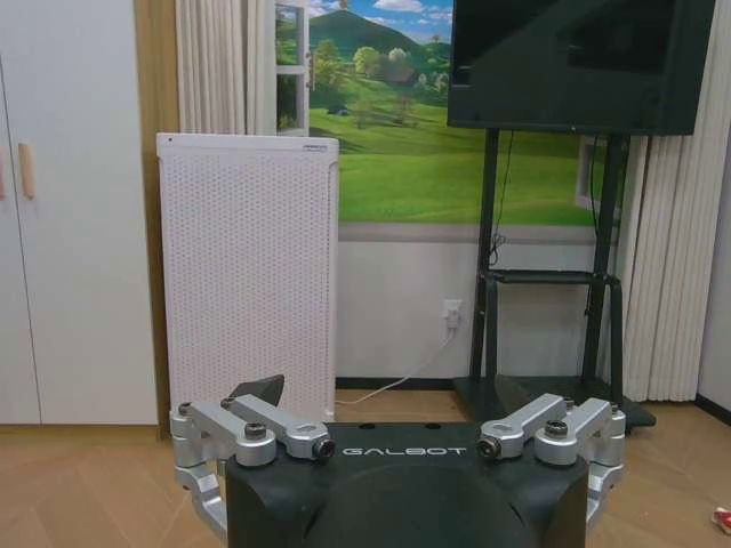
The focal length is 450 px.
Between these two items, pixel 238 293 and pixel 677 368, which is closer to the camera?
pixel 238 293

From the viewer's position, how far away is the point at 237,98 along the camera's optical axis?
1687 millimetres

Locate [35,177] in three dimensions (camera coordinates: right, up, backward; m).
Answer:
(-1.036, 0.321, -1.386)

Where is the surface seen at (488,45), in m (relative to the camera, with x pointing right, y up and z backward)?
(0.424, 0.833, -1.579)

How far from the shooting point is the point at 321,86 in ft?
6.019

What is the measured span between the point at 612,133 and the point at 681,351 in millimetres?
1001

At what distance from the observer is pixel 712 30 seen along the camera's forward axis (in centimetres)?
171.7

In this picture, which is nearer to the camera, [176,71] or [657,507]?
[657,507]

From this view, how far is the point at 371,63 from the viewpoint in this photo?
182.5 centimetres

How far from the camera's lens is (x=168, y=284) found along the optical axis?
143.9 centimetres

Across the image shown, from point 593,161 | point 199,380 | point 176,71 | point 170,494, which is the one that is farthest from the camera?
point 593,161

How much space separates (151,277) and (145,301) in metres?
0.082

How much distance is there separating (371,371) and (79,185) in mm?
1352

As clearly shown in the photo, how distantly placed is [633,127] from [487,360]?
1036 millimetres

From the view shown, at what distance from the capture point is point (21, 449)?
4.906 feet

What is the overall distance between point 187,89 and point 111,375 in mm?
1070

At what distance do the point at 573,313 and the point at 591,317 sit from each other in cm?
10.8

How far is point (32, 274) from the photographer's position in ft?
4.725

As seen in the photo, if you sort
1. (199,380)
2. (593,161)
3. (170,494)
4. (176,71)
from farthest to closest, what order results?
(593,161) → (176,71) → (199,380) → (170,494)

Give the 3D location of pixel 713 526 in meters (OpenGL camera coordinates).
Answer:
(0.965, -0.691, -1.253)

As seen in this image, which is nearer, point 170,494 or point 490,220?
point 170,494

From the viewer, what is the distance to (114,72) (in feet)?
4.398

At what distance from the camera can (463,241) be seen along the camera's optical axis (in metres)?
1.975
